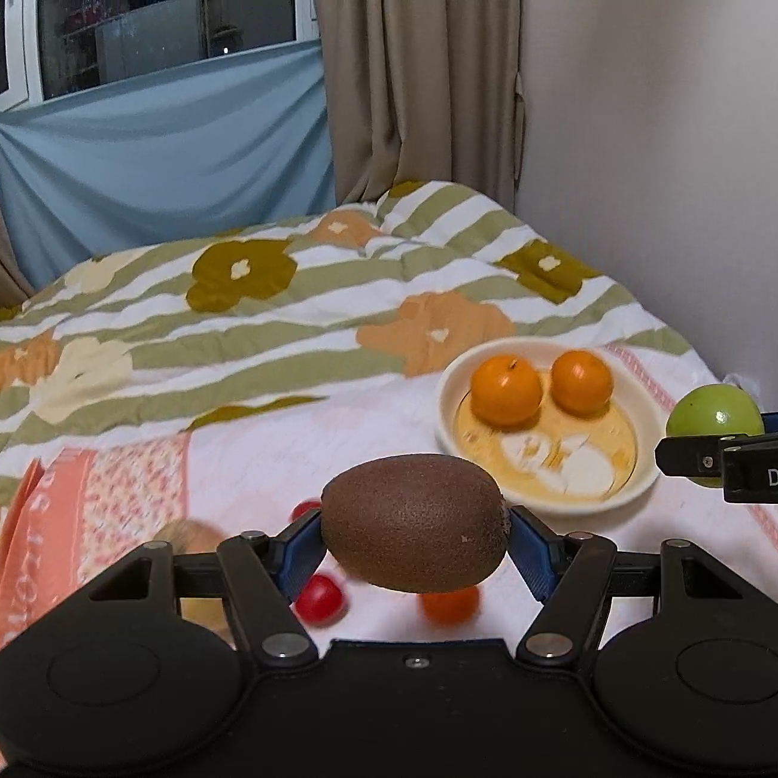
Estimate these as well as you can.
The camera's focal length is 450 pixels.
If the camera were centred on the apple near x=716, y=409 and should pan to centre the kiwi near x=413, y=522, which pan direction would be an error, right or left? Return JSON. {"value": "right"}
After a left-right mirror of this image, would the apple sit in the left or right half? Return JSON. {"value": "left"}
